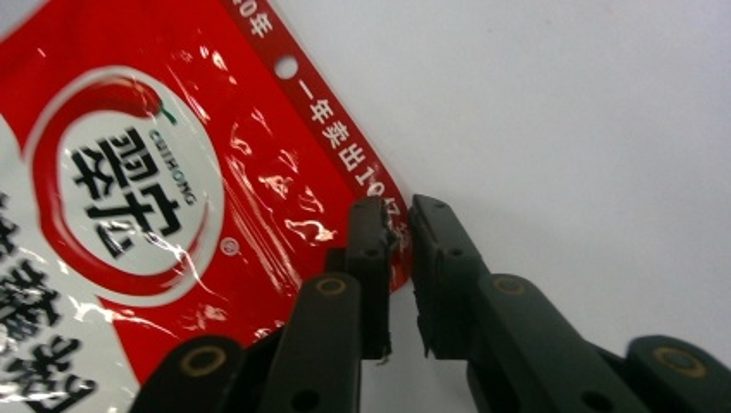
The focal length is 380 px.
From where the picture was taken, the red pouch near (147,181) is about 4.7 inches away.
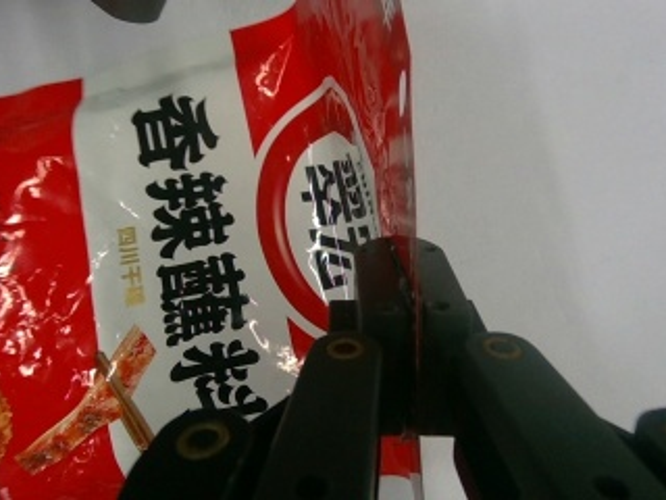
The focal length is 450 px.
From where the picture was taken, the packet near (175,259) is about 5.9 inches away.
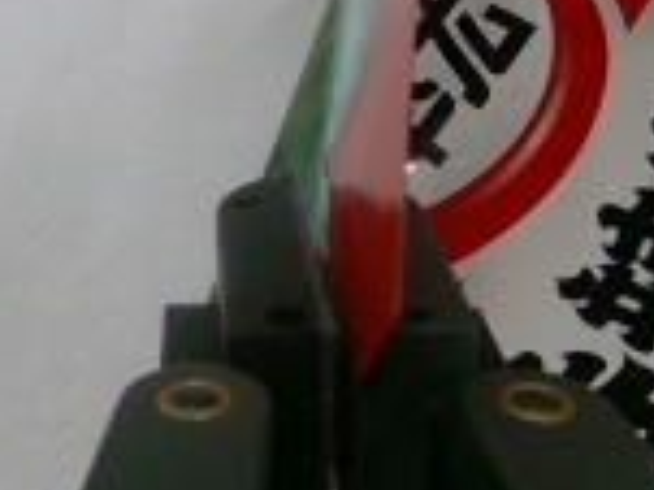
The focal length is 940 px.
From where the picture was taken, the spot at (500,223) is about 5.3 inches away.
